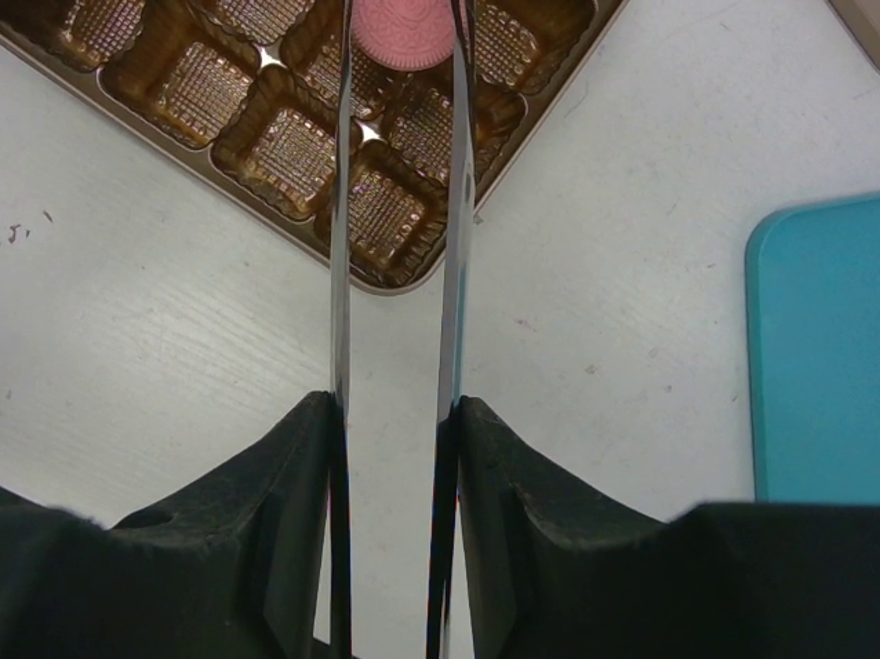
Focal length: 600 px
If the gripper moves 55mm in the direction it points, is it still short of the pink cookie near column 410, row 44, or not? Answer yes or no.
Yes
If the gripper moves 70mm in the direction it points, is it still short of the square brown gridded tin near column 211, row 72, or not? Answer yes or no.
Yes
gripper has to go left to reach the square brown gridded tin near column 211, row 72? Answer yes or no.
Yes
